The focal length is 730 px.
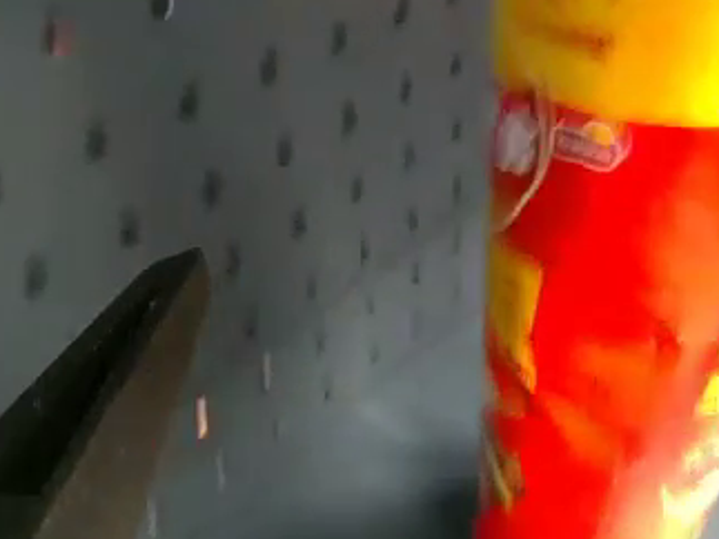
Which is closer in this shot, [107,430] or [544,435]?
[107,430]

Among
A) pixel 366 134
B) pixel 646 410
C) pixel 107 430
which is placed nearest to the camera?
pixel 107 430

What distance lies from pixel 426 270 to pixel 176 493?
12.3cm

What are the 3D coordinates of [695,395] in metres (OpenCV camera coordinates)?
(0.064, 0.024, 0.131)

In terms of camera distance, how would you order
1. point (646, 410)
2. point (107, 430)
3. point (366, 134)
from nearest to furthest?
point (107, 430), point (646, 410), point (366, 134)

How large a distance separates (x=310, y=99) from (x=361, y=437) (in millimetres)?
124

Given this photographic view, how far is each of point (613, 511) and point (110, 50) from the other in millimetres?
148

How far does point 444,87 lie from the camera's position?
0.823 ft

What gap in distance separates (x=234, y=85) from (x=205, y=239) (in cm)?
4.2

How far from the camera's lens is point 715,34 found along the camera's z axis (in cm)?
9.5

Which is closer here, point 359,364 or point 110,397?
point 110,397

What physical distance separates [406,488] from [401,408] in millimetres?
37

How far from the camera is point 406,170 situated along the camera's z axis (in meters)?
0.25

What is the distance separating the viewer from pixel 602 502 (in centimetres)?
15.1

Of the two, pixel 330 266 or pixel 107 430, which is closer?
pixel 107 430

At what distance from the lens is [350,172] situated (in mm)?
235

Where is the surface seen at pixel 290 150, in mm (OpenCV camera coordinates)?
(-19, -33, 214)

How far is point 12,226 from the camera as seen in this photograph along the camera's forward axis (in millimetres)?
168

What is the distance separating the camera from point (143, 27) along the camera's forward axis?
17.0 centimetres

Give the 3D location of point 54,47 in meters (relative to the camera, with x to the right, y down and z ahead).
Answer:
(-0.061, -0.045, 0.158)

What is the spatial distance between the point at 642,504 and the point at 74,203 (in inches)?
5.70

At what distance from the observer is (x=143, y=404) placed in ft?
0.33

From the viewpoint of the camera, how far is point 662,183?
0.11 meters
